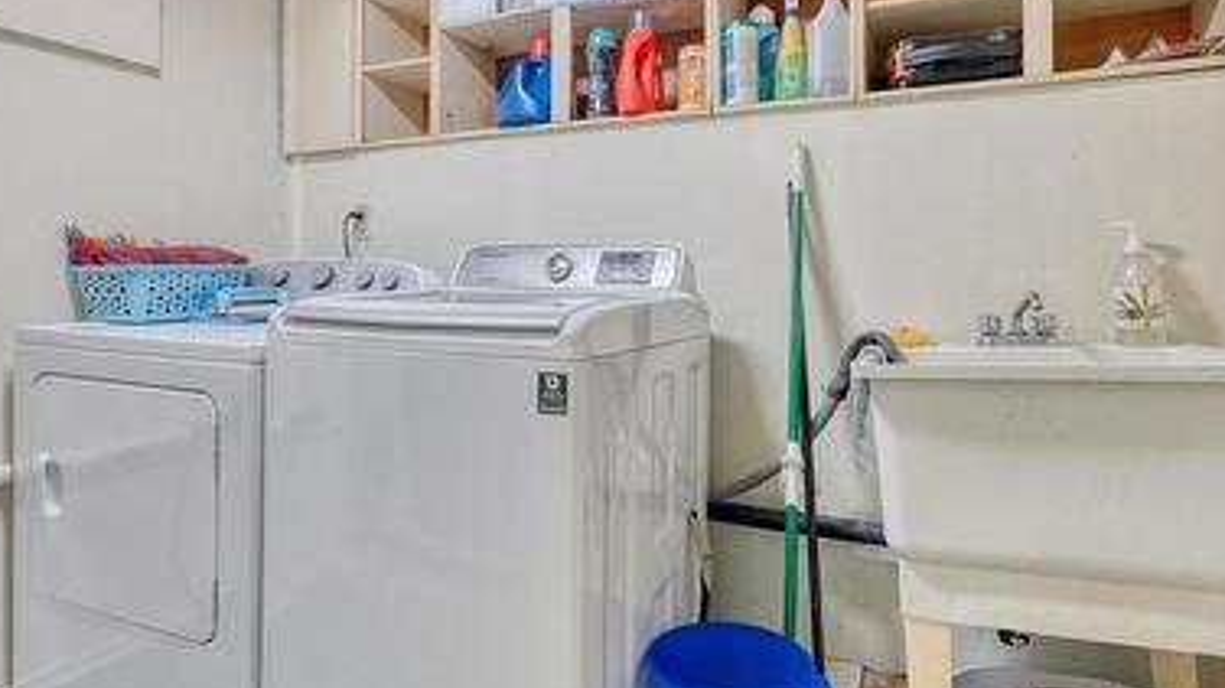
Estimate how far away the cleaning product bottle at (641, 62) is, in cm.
217.4
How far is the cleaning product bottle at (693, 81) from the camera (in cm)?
210.9
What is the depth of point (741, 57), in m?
2.010
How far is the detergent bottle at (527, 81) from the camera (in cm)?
237.8
